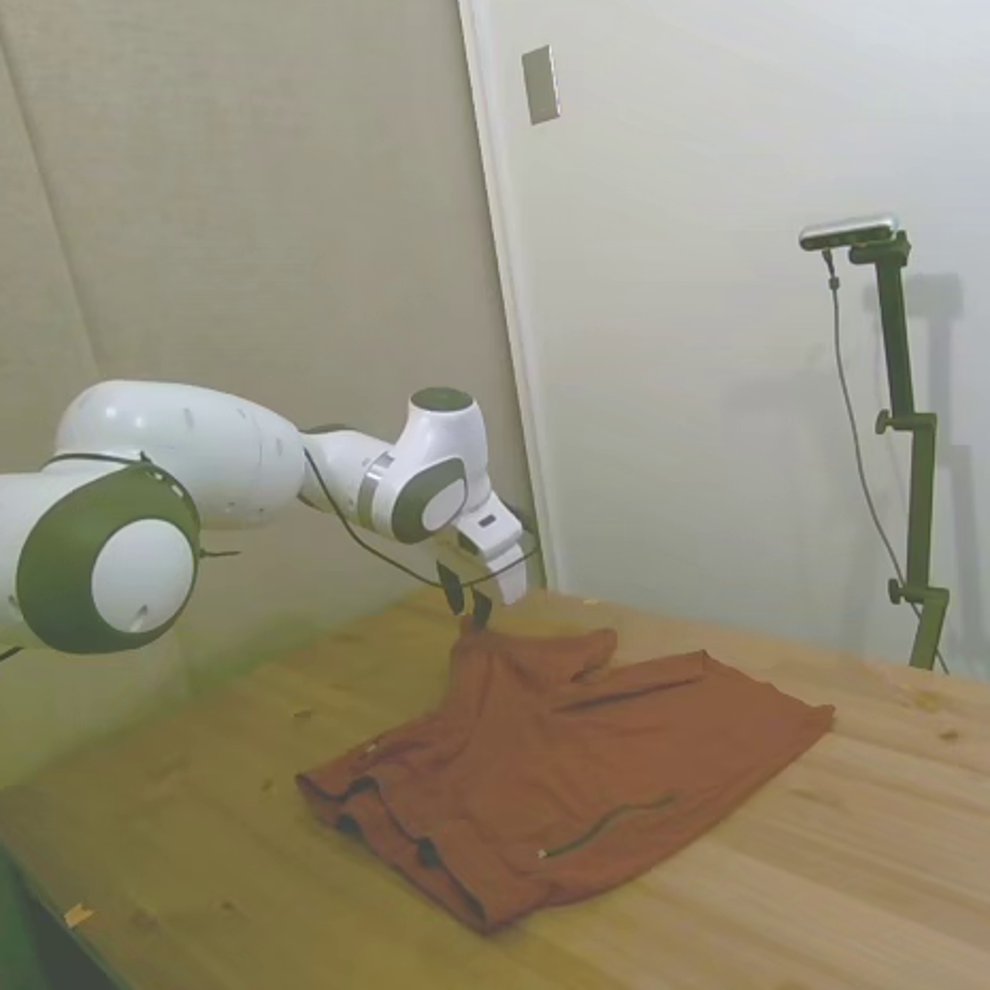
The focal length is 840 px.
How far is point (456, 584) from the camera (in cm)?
109.6
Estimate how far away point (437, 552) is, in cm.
105.8
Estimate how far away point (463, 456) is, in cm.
90.6
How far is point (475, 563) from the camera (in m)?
1.00
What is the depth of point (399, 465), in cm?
85.6
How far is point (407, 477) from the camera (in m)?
0.85
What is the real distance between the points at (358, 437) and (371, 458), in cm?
4.8
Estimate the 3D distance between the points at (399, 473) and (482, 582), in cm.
21.5
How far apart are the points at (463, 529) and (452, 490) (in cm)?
8.9
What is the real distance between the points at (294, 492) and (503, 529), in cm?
32.7
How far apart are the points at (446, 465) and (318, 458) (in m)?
0.13
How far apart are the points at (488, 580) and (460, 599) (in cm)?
13.9
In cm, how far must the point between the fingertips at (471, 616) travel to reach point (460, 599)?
2.7
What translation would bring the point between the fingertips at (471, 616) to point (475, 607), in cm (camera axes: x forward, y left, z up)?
-4.8, -1.2, 1.9
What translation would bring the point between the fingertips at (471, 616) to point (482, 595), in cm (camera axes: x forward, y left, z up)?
-6.8, -2.2, 3.8
